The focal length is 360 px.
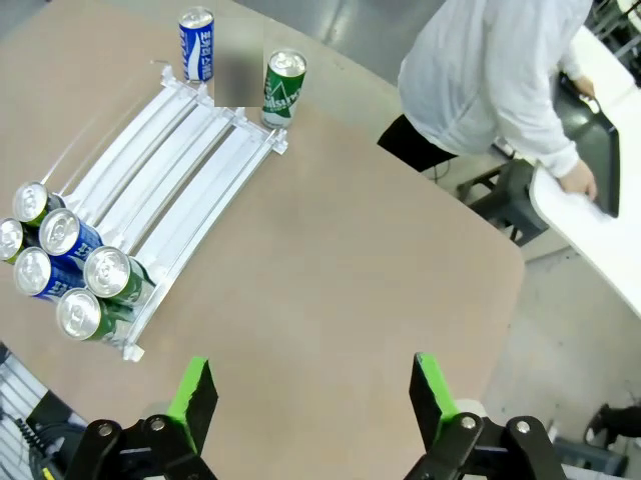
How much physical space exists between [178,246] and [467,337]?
0.452 metres

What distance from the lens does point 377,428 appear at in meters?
0.471

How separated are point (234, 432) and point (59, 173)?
465 mm

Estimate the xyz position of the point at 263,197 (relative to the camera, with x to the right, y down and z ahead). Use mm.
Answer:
(-82, -75, 517)

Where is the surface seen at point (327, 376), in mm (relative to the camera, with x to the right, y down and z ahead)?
(8, 173, 475)

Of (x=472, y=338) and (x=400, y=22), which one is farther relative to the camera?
(x=400, y=22)

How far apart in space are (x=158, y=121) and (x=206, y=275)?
10.03 inches

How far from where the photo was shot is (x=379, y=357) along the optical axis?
49.7cm

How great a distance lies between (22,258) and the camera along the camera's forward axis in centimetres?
29.4

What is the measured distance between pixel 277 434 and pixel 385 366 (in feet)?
0.582

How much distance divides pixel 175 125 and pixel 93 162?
0.142 meters

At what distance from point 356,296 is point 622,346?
7.792 ft

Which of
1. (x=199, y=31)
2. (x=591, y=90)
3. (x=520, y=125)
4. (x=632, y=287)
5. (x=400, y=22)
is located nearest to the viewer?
(x=199, y=31)

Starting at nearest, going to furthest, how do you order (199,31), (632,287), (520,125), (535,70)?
(199,31)
(535,70)
(520,125)
(632,287)

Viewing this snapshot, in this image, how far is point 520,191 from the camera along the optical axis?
1.260 m

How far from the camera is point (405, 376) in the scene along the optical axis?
49.8 cm

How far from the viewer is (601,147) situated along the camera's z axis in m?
0.787

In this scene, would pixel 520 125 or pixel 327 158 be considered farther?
pixel 520 125

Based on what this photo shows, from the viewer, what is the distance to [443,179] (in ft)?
5.537

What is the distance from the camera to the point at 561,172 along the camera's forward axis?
2.132ft

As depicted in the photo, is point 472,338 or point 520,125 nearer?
point 472,338

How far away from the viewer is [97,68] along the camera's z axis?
511 mm

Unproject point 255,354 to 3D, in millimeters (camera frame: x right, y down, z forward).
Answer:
(-86, 139, 463)
